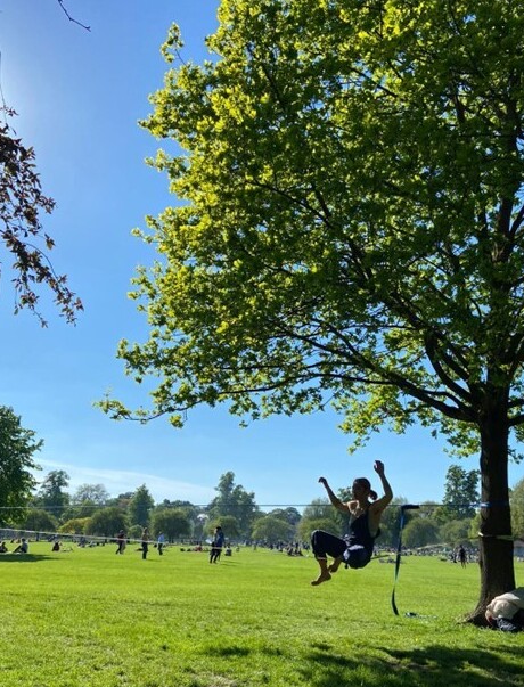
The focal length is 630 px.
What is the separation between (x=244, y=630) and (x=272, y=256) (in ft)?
20.8

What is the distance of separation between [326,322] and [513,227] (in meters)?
4.36

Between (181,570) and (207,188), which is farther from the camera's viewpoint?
(181,570)

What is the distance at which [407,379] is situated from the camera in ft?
45.1

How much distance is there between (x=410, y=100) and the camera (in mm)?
10823

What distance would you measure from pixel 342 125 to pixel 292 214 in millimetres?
1746

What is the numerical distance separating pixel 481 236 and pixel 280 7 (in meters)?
5.85

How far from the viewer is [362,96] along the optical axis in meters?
11.5

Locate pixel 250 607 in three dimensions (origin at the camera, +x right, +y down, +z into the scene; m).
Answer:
(-0.26, 5.70, 13.54)

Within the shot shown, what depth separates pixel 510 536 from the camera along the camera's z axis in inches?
454

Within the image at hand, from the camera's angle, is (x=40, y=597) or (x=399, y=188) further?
(x=40, y=597)

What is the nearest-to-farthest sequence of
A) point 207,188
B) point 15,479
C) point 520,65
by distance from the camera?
1. point 520,65
2. point 207,188
3. point 15,479

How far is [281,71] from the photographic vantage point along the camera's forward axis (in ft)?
37.4

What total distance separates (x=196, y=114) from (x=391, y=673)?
10385mm

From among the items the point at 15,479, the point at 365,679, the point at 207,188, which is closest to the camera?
the point at 365,679

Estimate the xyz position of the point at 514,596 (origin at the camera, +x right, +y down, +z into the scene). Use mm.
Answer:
(4569, 4579, 11245)

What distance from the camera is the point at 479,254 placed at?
32.4ft

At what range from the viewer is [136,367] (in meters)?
13.8

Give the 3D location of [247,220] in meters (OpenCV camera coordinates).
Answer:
(-0.26, -2.24, 11.67)

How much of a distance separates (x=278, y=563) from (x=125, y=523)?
29075mm

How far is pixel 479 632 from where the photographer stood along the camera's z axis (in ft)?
35.5

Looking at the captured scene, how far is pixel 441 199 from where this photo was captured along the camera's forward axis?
1005 centimetres

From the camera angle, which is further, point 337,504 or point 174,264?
point 174,264
